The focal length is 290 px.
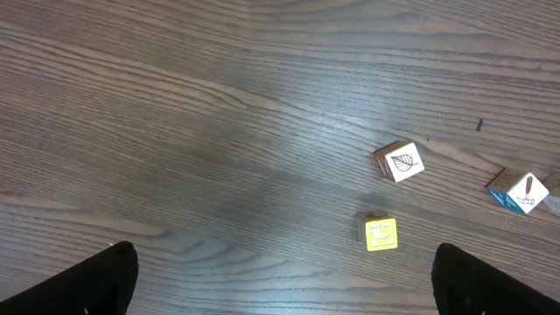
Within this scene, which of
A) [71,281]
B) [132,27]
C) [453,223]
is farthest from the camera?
[453,223]

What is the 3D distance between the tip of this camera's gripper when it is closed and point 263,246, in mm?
217

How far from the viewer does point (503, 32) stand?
29.2 centimetres

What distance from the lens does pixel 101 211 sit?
296mm

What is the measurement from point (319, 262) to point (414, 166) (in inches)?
5.51

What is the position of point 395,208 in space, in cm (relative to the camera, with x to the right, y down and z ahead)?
(12.3, 5.4, 30.3)

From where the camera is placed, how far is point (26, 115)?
0.941 feet

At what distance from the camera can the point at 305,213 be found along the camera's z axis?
0.301 meters

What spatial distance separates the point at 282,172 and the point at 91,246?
21.8 cm

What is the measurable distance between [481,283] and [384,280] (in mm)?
267

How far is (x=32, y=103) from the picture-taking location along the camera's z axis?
11.27 inches

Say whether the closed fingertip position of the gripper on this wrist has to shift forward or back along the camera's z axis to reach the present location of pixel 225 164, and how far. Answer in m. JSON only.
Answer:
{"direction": "forward", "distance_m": 0.200}

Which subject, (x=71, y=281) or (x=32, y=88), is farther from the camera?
(x=32, y=88)

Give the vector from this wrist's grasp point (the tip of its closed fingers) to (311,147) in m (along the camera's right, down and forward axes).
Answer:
(0.033, -0.045, 0.201)

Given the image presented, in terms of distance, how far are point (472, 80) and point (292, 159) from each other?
20.7 centimetres

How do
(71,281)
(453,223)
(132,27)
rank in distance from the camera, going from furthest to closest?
1. (453,223)
2. (132,27)
3. (71,281)

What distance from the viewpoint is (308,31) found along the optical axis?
0.942ft

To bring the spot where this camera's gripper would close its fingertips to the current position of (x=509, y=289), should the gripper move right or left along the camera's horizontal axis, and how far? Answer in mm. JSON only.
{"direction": "right", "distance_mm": 54}

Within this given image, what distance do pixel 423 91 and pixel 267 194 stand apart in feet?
0.642

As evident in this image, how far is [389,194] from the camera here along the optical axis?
302 mm

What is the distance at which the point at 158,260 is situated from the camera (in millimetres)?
302

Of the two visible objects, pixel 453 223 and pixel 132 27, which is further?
pixel 453 223

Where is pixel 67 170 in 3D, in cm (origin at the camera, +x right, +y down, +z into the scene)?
(-22.2, 1.2, 29.2)

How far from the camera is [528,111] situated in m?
0.299

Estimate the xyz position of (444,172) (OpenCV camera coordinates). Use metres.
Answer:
(0.175, 0.016, 0.302)

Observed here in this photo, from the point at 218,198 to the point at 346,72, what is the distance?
7.31 inches

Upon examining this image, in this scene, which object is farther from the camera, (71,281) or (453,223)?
(453,223)
